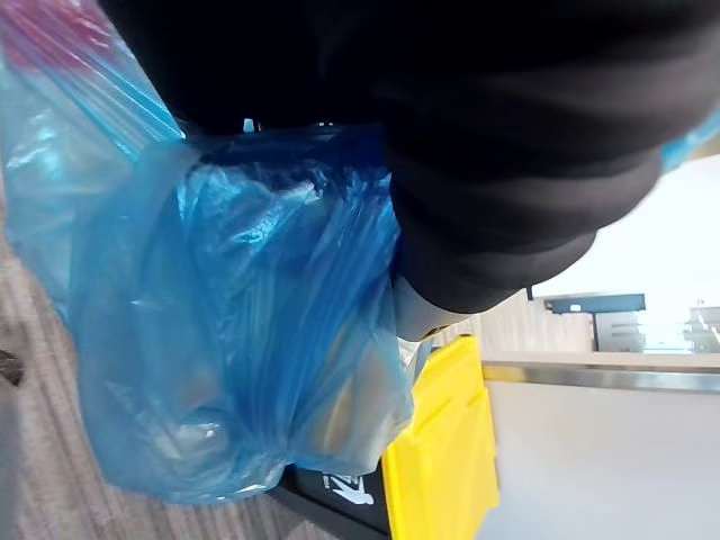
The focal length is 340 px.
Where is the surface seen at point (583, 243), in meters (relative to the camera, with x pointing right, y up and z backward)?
(0.049, 0.008, -0.078)

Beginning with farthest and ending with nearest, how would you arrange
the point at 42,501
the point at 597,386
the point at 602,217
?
the point at 597,386 → the point at 42,501 → the point at 602,217

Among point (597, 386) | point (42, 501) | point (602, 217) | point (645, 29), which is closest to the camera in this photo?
point (645, 29)

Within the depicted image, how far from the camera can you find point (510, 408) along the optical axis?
0.735m

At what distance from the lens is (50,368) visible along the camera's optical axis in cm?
46.2

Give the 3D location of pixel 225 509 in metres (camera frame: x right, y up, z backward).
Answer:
(-0.267, -0.427, -0.633)

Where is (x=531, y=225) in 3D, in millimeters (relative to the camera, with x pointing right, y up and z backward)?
(29, 10, -60)

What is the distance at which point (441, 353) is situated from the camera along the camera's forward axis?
654mm

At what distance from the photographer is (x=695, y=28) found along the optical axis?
38mm

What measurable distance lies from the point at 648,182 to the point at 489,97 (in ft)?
0.118

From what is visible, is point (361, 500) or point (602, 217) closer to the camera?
point (602, 217)

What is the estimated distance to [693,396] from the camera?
549 mm

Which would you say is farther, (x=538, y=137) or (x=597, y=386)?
(x=597, y=386)

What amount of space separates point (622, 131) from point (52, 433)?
0.662 m

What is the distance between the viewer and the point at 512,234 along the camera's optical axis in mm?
63

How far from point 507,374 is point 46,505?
78.6cm

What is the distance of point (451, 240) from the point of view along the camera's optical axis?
0.236 ft

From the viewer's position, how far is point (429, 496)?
20.42 inches

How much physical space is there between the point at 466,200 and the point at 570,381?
0.738 meters

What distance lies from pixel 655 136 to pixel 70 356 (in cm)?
64.6

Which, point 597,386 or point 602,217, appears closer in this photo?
point 602,217

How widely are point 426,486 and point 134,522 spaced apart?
45.2 cm

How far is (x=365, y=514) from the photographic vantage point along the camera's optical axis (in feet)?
1.889
